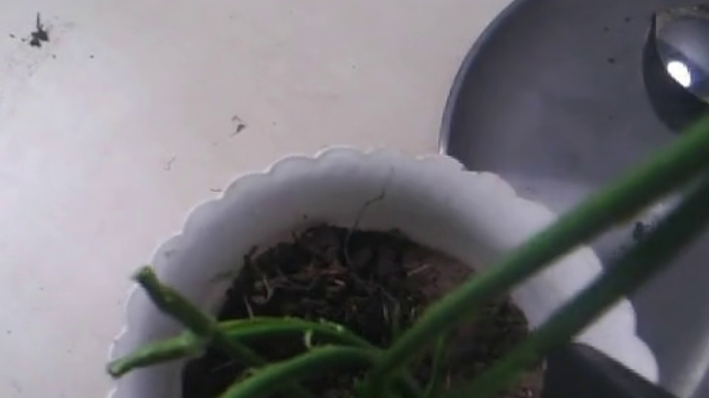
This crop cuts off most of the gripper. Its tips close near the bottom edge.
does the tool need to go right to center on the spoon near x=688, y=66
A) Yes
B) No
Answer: A
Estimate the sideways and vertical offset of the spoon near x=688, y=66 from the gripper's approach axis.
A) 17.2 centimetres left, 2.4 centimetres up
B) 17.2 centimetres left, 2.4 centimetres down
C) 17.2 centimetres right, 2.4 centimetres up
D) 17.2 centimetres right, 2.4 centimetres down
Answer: C
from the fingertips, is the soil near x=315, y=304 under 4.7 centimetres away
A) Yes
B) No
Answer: B
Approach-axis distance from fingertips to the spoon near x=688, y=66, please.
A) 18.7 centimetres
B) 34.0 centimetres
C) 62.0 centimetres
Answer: A
